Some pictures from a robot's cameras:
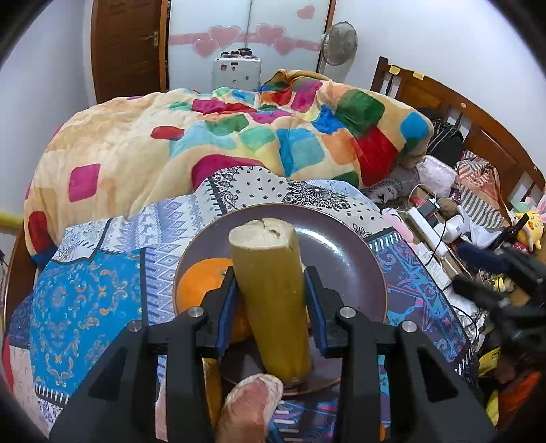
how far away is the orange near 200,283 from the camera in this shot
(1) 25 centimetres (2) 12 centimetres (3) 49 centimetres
2
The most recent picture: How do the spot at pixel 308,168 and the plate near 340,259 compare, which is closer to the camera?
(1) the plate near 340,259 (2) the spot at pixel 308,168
1
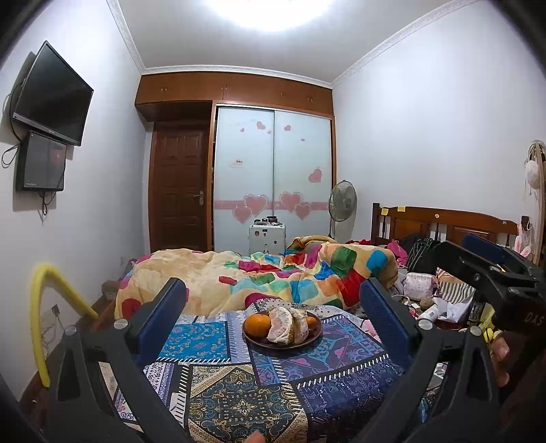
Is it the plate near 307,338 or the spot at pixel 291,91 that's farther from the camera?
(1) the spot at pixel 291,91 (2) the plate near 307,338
1
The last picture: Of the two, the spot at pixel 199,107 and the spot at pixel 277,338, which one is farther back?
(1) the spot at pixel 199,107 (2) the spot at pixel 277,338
1
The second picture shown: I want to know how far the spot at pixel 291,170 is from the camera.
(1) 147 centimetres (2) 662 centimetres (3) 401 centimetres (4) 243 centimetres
4
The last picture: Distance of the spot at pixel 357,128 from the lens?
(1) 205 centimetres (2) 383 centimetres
1
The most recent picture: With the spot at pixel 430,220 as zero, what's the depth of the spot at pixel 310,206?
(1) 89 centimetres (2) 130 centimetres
2
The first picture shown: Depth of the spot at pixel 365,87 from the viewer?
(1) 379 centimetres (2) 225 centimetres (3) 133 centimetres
3
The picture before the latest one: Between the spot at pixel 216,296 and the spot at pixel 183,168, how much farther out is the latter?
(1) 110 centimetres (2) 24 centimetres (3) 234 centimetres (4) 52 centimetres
2
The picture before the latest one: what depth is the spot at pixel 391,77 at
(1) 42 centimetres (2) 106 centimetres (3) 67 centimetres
2
